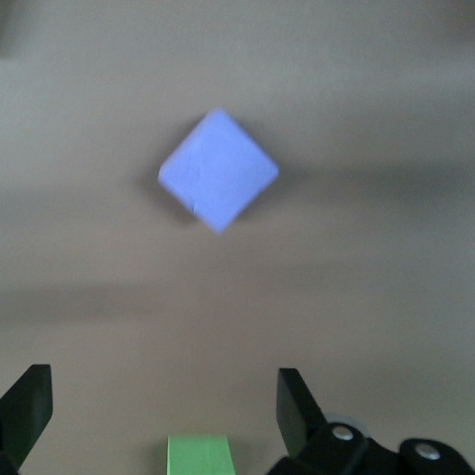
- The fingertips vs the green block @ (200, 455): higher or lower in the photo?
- higher
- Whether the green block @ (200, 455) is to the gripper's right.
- yep
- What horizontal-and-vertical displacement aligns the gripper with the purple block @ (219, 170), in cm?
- 3.0 cm to the right; 10.1 cm up
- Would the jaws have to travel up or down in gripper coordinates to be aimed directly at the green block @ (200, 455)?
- down
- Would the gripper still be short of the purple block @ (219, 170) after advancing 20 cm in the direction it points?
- nope
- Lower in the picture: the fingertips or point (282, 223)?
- the fingertips
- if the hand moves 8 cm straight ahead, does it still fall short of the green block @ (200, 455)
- yep
